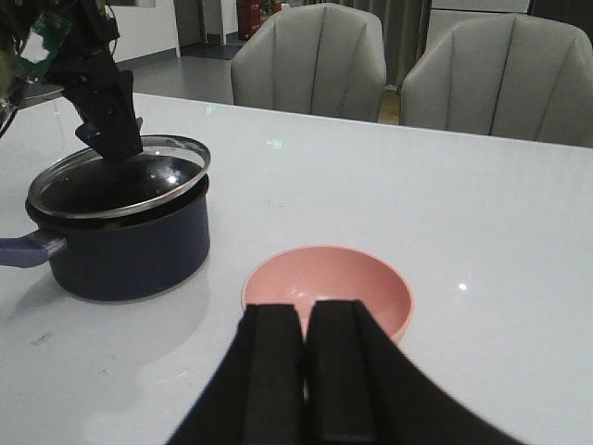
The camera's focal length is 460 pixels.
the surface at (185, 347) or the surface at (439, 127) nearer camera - the surface at (185, 347)
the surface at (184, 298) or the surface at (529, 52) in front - the surface at (184, 298)
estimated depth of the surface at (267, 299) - 15.1 inches
